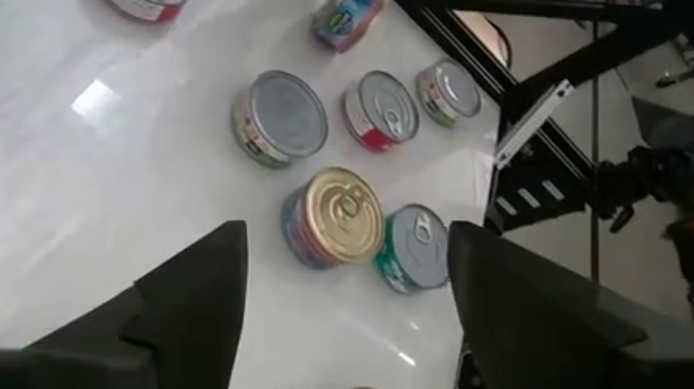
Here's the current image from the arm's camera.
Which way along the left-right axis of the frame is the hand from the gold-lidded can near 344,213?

left

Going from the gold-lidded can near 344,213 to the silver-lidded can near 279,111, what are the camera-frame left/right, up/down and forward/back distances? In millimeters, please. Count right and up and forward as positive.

[-58, 90, 10]

